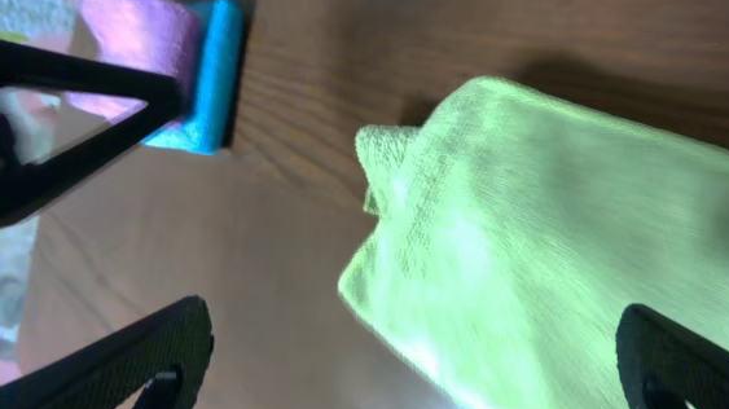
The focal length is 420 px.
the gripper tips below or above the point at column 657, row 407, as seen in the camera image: above
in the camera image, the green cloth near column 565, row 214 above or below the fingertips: above
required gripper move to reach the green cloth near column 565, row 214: right: 5 centimeters, up: 0 centimeters, forward: 5 centimeters
